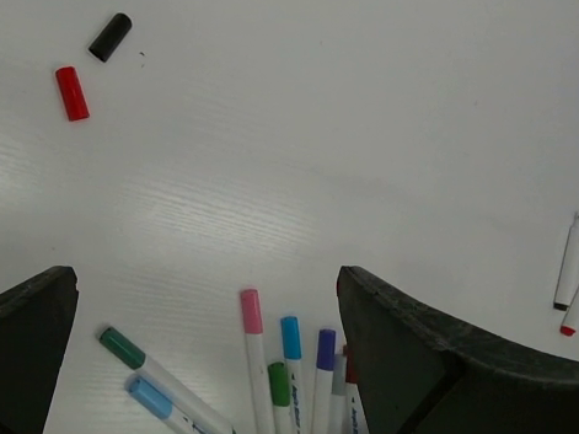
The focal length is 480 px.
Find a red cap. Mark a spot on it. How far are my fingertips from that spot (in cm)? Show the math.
Where the fingertips would meet: at (205, 274), depth ≈ 14.9 cm
Red cap: at (70, 92), depth ≈ 28.4 cm
Forward = object depth - fingertip depth = 28.4 - 14.9 = 13.5 cm
Right of the fingertips ≈ -8.5 cm
Down from the fingertips ≈ -9.3 cm
Total distance = √(forward² + right² + down²) = √(13.5² + (-8.5)² + (-9.3)²) = 18.5 cm
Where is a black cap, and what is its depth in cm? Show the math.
Pixel: (110, 36)
Edges: (96, 56), (127, 16)
Apparent size = √((127 - 96)² + (56 - 16)²) = 51 px
Actual size ≈ 3.2 cm
Depth = focal length × actual size / apparent size = 480 × 3.2 / 51 = 30.1 cm
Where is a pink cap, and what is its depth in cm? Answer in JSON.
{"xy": [252, 312], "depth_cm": 34.1}
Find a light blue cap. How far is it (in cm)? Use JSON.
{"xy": [150, 397], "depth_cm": 30.7}
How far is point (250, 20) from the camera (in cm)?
34.1
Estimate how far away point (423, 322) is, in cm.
9.5
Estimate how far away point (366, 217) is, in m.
0.392
